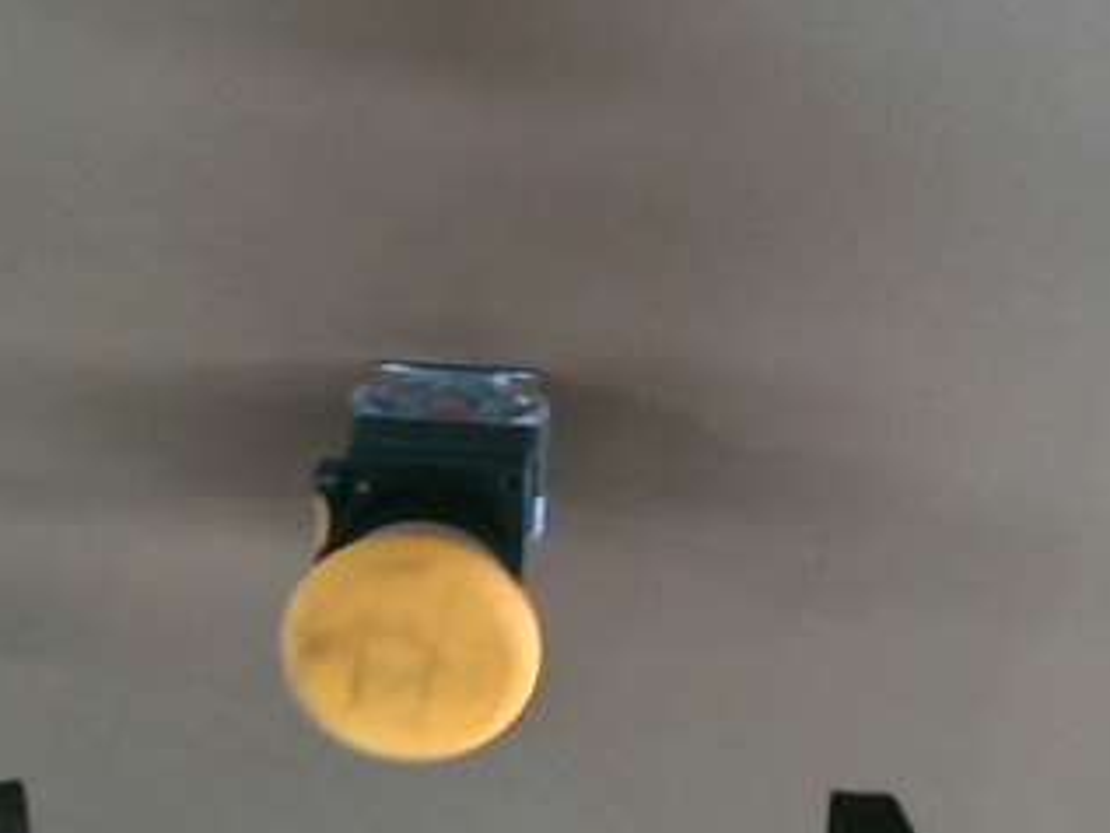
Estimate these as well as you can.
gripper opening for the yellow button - 3.7 centimeters
